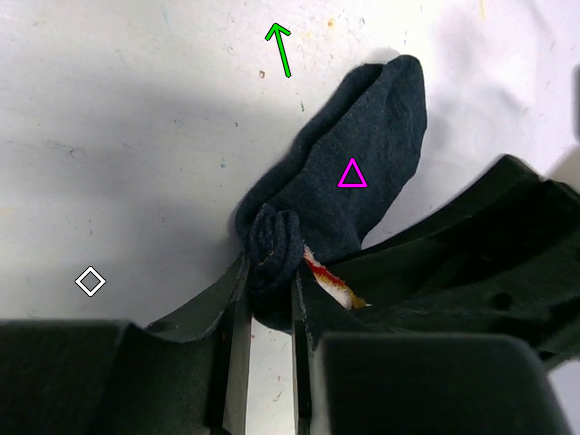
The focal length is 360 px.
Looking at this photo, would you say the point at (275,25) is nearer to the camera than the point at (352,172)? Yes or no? yes
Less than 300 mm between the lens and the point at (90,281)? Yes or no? yes
